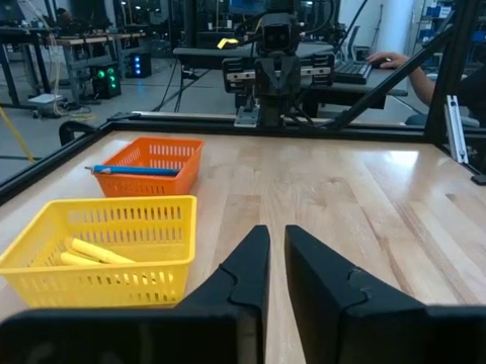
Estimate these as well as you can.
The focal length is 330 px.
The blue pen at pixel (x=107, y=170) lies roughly 0.349 m from the fingertips.
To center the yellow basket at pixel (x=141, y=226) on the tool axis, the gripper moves 0.129 m to the left and 0.110 m down.
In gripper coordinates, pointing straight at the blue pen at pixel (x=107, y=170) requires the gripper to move down.
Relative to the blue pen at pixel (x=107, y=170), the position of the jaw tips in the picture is lower.
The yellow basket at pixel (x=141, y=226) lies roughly 0.281 m from the fingertips.
